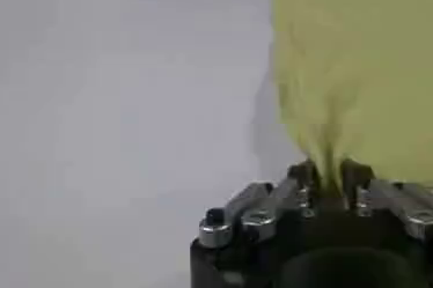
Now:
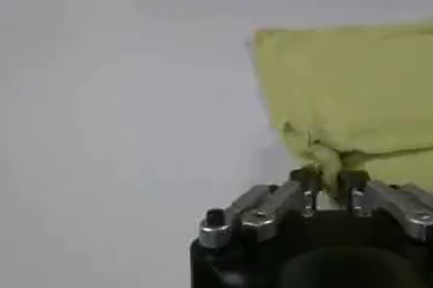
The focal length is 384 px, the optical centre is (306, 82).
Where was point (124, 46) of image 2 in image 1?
[97, 55]
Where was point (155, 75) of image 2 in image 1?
[133, 94]
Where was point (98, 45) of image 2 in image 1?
[67, 53]
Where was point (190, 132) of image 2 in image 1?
[173, 179]
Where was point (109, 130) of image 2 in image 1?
[65, 174]
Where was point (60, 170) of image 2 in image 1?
out of view
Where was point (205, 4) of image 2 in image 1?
[198, 2]
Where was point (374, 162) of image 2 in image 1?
hidden
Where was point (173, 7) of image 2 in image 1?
[160, 6]
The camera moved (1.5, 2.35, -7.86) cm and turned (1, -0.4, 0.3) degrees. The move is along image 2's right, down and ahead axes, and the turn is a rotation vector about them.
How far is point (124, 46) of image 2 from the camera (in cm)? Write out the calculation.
Match in image 1: (97, 55)
Lens distortion: small
Corrected for the turn = (97, 55) rotated by (-1, 0.4, -0.3) degrees = (101, 63)
Shift in x = 101 - 124 = -23 px
Pixels from centre = 101 - 306 = -205 px
Depth = (focal length * move right - pixels from centre * move ahead) / shift = (384 * 1.5 - (-205) * (-7.86)) / (-23) = (576 - 1611.3) / (-23) = -1035.3 / (-23) = 45.0 cm
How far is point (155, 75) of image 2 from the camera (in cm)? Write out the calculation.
Match in image 1: (133, 94)
Lens distortion: small
Corrected for the turn = (133, 94) rotated by (-1, 0.4, -0.3) degrees = (136, 102)
Shift in y = 102 - 75 = 27 px
Pixels from centre = 102 - 82 = 20 px
Depth = (focal length * move down - pixels from centre * move ahead) / shift = (384 * 2.35 - 20 * (-7.86)) / 27 = (902.4 - (-157.2)) / 27 = 1059.6 / 27 = 39.2 cm
